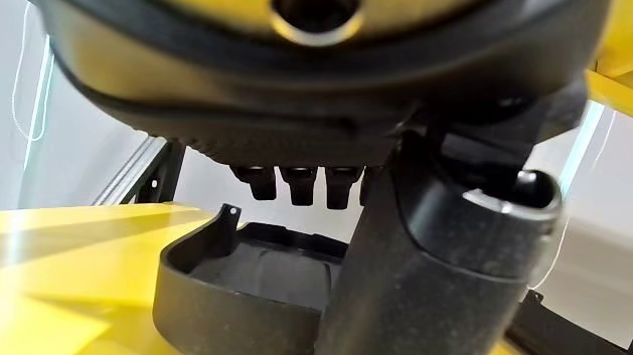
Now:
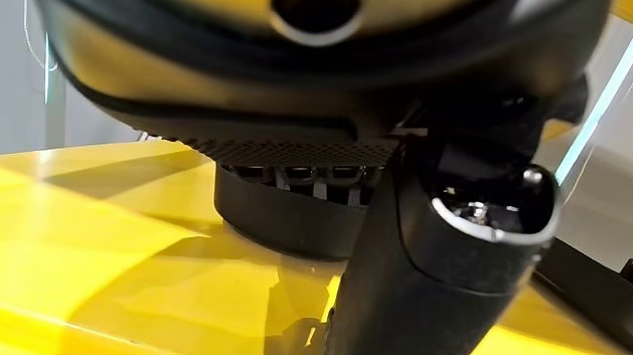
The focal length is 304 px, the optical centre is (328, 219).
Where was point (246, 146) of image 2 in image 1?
on the gripper
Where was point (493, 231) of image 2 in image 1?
on the gripper
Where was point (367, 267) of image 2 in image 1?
on the gripper
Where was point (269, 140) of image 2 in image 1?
on the gripper
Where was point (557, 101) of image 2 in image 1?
on the gripper
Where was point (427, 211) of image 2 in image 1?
on the gripper
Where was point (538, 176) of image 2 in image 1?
on the gripper
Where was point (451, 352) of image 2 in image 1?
on the gripper
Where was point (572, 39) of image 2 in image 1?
on the gripper
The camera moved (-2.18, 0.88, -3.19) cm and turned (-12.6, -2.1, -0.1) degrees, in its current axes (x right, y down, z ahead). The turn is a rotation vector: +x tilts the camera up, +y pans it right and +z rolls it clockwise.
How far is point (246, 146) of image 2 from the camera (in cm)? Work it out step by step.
In image 1: it moves with the camera, so can't triangulate
Depth: about 7.4 cm
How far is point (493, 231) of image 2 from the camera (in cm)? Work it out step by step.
In image 1: it moves with the camera, so can't triangulate
Depth: about 4.8 cm
